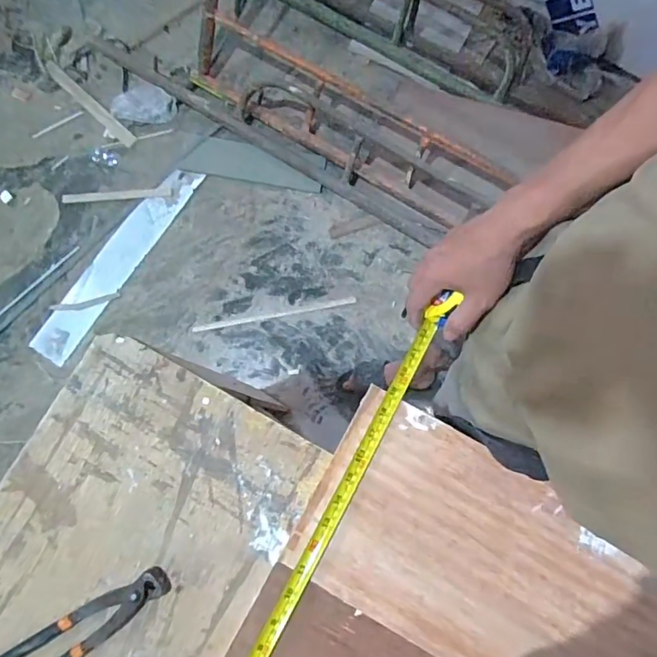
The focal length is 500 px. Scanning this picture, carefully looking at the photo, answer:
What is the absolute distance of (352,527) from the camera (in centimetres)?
50.9

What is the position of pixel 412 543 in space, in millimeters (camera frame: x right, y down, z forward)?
(86, 220, 510)

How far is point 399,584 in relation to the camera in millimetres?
502

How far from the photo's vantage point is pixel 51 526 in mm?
533

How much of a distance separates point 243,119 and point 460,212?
71.1cm

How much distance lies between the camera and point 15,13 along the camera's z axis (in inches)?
67.75

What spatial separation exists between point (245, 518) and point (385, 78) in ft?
4.780

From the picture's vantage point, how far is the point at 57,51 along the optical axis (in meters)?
1.641

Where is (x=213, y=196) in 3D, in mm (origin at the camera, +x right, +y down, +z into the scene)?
(-349, -400, 1510)

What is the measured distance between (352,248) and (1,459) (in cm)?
110.7

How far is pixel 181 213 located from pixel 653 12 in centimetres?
145.2

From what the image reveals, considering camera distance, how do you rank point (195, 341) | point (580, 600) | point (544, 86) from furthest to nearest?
point (544, 86) > point (195, 341) > point (580, 600)

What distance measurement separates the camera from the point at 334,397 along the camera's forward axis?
1375mm

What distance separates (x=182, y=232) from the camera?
147.5 centimetres

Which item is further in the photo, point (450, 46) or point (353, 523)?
point (450, 46)

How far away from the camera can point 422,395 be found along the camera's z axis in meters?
1.312

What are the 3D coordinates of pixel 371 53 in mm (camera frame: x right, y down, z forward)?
(136, -875, 1586)

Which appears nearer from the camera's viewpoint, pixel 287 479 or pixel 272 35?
pixel 287 479

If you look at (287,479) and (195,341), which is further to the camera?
(195,341)

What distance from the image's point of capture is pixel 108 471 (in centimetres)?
54.3

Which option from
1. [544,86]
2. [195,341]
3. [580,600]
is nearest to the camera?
[580,600]

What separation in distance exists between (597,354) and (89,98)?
1.771m

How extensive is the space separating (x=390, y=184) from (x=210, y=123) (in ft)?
1.990
